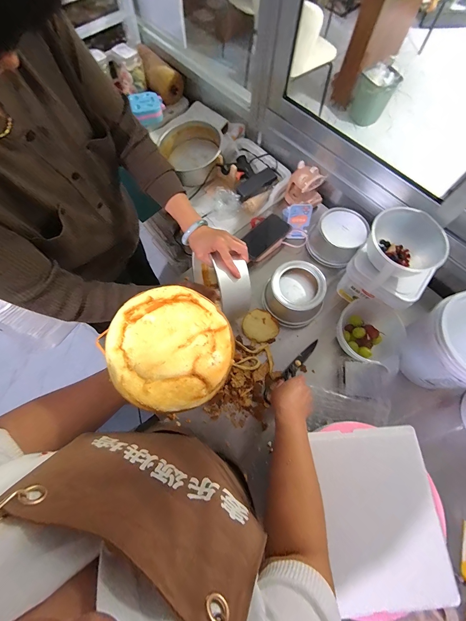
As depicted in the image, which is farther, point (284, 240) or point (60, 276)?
point (284, 240)

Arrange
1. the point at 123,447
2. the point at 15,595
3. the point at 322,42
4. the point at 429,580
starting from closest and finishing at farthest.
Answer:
the point at 15,595 < the point at 123,447 < the point at 429,580 < the point at 322,42

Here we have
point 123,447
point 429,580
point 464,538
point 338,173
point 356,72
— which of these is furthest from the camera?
point 356,72

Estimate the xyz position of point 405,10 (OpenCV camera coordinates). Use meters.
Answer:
(1.018, -1.777, 1.638)

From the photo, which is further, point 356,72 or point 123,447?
point 356,72

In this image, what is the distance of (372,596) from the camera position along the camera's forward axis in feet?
1.471

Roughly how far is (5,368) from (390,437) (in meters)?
1.614

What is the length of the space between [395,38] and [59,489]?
2.764 metres

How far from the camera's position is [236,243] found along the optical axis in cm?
58.7

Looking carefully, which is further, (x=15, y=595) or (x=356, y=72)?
(x=356, y=72)

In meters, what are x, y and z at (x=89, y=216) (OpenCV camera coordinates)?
(-0.270, -0.176, 0.520)

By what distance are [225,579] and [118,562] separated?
9.3cm

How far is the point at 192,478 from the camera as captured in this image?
334 mm

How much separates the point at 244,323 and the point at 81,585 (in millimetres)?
557

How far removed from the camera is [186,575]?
0.760 ft

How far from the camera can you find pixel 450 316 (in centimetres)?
56.0

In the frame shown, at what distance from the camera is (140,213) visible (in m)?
0.843

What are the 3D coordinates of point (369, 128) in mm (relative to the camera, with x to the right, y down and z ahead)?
(1014, -1355, 2060)

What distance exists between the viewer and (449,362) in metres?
0.561

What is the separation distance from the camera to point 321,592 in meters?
0.304

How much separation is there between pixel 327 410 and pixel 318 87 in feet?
7.107

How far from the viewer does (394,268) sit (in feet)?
1.858

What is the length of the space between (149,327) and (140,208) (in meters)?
0.546
